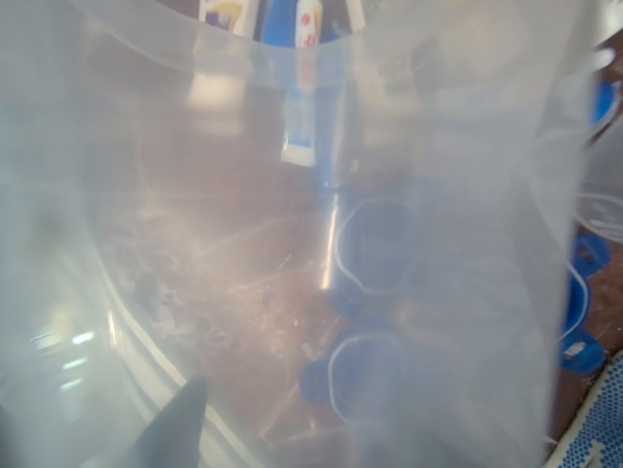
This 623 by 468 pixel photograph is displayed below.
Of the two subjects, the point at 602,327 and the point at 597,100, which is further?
the point at 602,327

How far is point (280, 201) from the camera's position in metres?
0.201

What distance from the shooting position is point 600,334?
0.232 meters

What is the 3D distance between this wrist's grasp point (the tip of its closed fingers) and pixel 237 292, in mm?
128

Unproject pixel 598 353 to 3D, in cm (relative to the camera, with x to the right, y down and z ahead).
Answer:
(22.7, 8.8, 21.7)

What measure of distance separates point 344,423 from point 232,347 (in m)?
0.117

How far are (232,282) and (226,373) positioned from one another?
0.243 ft

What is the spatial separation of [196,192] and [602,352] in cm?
33.8

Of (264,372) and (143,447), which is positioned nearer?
(143,447)

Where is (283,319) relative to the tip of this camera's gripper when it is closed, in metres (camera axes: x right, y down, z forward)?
(-0.020, 0.015, 0.120)

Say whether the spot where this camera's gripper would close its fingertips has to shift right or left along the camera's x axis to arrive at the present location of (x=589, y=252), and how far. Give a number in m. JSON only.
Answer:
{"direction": "right", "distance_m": 0.224}

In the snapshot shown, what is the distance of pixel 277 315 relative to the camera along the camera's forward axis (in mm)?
214

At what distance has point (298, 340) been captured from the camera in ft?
0.716

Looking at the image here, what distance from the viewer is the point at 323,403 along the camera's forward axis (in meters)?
0.228

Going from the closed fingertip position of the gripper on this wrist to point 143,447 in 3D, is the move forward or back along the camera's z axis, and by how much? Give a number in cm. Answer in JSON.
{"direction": "back", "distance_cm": 2.9}

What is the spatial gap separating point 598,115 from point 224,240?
27.8 centimetres

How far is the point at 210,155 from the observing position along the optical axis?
0.193 m

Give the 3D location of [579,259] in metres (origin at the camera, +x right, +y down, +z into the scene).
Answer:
(0.213, 0.019, 0.217)

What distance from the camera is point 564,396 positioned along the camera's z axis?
0.238 m

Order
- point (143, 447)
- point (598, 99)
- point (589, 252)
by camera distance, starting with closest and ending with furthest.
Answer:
point (143, 447) < point (598, 99) < point (589, 252)

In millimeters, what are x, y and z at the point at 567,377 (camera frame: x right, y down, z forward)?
(221, 116, 235)

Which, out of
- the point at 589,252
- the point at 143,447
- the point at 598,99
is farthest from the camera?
the point at 589,252

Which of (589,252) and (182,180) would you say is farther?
(589,252)

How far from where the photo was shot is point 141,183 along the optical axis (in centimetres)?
19.3

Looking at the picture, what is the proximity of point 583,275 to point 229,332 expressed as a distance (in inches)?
11.41

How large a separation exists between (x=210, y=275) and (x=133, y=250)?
0.061 m

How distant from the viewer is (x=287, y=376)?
0.222 meters
